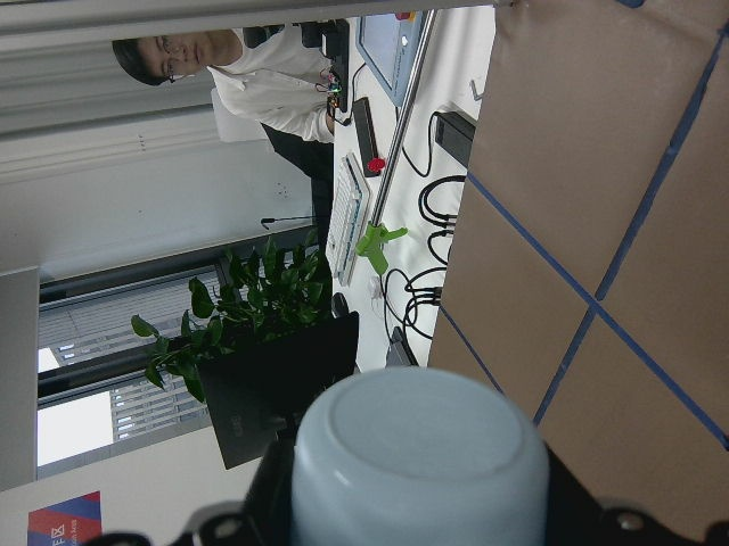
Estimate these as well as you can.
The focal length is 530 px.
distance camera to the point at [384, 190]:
89 cm
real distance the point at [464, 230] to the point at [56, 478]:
250 cm
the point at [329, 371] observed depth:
109 cm
